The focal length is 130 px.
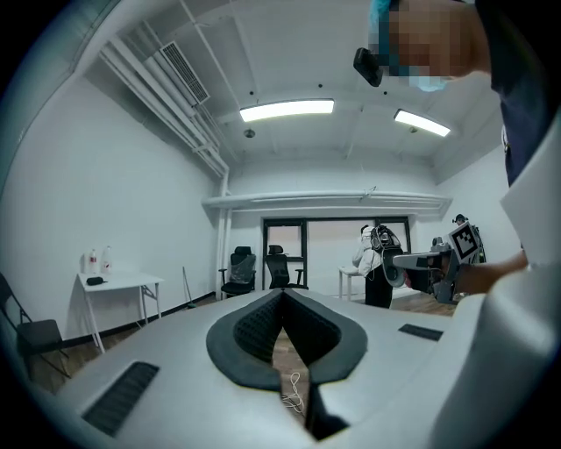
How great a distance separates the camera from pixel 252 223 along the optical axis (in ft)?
9.640

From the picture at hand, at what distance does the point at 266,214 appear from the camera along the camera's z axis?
293.7 centimetres

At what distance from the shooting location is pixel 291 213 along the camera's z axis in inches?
112.91

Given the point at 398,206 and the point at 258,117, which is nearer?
the point at 258,117

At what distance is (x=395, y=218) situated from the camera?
2.783 metres

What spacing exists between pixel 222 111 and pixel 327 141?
2271 millimetres

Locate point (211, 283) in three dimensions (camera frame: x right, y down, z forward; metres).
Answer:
(-1.669, 1.421, 2.752)

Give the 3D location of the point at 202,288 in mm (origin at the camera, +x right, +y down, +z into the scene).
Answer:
(-1718, 1400, 2409)

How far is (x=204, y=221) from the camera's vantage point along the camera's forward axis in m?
2.674

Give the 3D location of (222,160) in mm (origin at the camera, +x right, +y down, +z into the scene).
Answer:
(-1235, -1294, 2431)

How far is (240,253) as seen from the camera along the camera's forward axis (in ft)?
8.964

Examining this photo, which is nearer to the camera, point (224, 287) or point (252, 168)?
point (224, 287)

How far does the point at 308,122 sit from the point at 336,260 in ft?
9.798

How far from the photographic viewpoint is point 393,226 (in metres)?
2.773

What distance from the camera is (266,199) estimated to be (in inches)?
98.73

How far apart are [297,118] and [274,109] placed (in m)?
0.951

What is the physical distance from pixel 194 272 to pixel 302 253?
2332 mm

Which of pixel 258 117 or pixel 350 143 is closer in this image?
pixel 258 117

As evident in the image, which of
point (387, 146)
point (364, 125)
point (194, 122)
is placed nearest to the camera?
point (194, 122)

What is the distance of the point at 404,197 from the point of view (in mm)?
2136

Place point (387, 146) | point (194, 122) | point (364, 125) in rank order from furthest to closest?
point (387, 146) > point (364, 125) > point (194, 122)

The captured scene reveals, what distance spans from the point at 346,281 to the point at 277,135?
11.779ft

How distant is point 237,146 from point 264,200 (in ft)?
5.208
